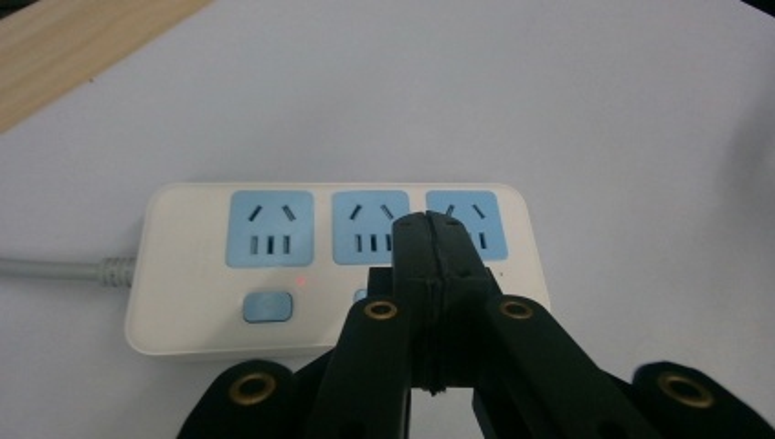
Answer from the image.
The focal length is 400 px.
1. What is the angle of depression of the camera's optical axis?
64 degrees
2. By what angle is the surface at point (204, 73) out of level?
0 degrees
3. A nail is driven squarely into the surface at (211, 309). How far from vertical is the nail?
2 degrees
